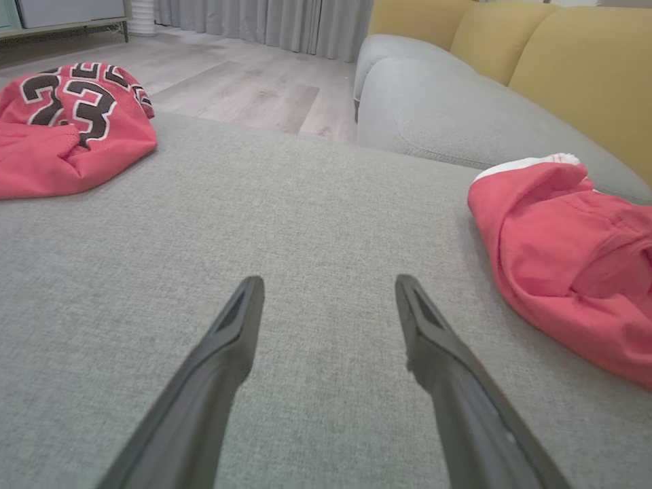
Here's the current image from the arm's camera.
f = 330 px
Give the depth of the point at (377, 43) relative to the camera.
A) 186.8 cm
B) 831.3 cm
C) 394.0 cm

A)

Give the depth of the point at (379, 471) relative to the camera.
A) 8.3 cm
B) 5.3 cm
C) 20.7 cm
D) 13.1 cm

D)

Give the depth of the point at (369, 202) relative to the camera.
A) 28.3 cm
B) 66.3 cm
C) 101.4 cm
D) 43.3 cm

A)

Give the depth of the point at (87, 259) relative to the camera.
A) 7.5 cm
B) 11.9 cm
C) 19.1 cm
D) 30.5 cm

C)

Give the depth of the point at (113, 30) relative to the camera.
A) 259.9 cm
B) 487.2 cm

A)

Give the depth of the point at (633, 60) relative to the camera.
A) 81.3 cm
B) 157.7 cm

A)

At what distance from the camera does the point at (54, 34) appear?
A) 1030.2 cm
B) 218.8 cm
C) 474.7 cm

B)

